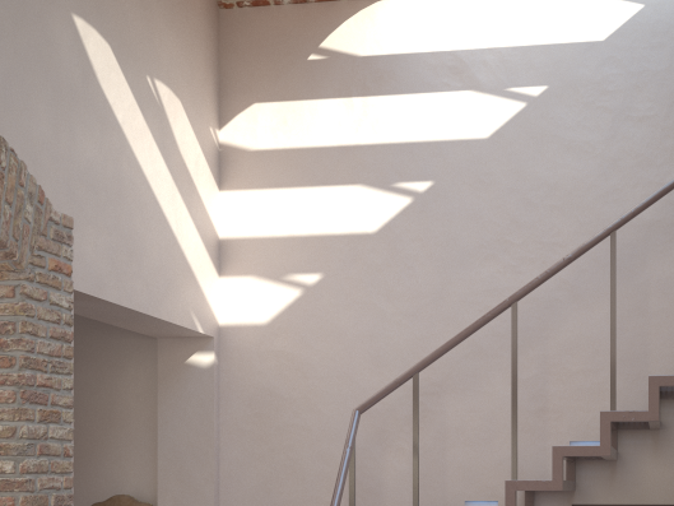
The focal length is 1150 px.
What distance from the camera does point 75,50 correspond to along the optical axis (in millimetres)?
6114

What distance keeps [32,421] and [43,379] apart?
8.7 inches

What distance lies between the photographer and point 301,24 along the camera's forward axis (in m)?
7.88

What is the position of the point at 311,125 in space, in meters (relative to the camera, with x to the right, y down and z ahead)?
(-0.15, -0.78, 7.73)

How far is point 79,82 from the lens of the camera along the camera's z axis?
6.12 metres

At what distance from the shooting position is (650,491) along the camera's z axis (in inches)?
263

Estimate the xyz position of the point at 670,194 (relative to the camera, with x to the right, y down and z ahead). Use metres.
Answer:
(2.01, -0.36, 7.02)

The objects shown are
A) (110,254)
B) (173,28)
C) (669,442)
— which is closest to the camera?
(110,254)

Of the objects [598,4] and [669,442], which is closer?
[669,442]

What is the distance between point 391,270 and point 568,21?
1865 mm

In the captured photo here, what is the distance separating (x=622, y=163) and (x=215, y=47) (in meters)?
2.71

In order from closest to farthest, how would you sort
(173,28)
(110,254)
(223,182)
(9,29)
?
(9,29) < (110,254) < (173,28) < (223,182)

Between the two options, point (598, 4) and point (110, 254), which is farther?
point (598, 4)

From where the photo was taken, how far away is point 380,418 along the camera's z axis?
7234mm

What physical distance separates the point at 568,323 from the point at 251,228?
2.14 metres

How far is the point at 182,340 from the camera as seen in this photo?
760cm

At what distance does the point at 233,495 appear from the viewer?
7.40 metres

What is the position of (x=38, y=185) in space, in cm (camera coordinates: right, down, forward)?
(-135, -28, 563)

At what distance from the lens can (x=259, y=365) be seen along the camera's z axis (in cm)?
752

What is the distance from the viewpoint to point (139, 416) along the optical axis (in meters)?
7.68

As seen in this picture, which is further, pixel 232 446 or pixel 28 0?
pixel 232 446

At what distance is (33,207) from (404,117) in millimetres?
2766

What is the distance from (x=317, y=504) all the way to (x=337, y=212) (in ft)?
6.09
